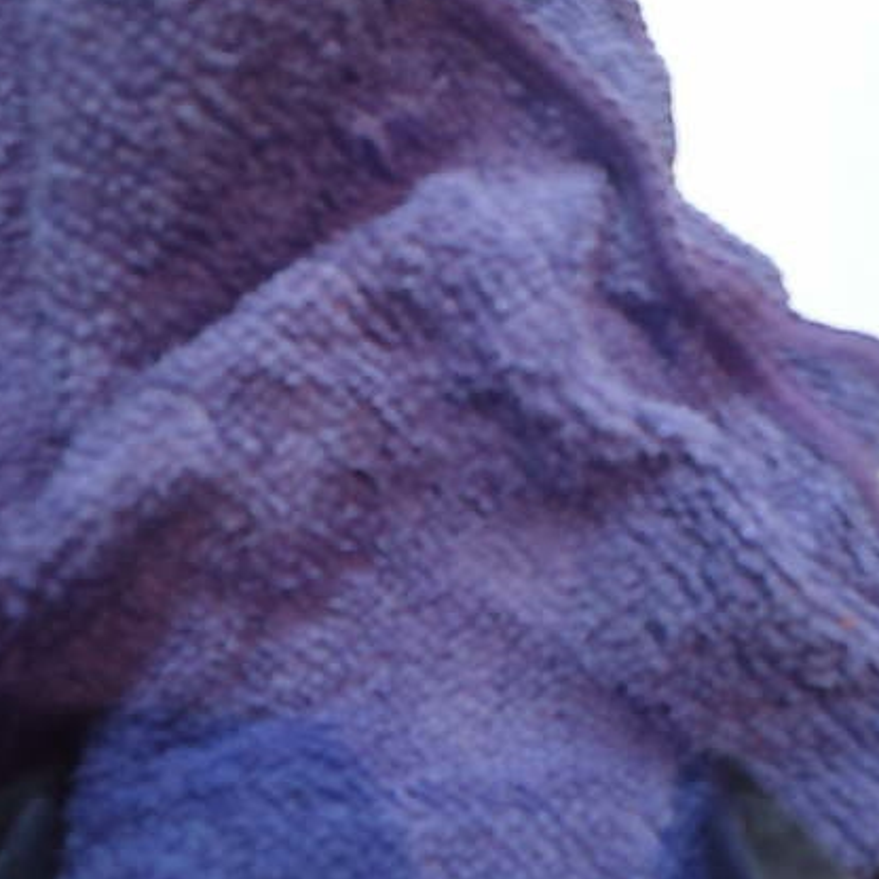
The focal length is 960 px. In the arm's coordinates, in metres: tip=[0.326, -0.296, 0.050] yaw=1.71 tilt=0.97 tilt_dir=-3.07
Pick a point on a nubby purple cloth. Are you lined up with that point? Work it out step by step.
Nubby purple cloth: pixel (417, 429)
Spot straight below the gripper: (382, 797)
Offset right in the image: about 0.001 m
Offset up in the image: about 0.037 m
Image right, in the arm's axes = (cos(yaw), sin(yaw)) = (cos(1.71), sin(1.71)) = (-0.139, 0.990)
Image up, in the arm's axes = (-sin(yaw), cos(yaw)) = (-0.990, -0.139)
Move = offset right * image right + offset up * image up = 0.001 * (-0.139, 0.990) + 0.037 * (-0.990, -0.139) = (-0.037, -0.004) m
New position = tip + move = (0.326, -0.296) + (-0.037, -0.004) = (0.289, -0.300) m
Distance to move = sqrt((-0.037)^2 + (-0.004)^2) = 0.037 m
Lined up (within 0.02 m)? 0.037 >= 0.02, so no
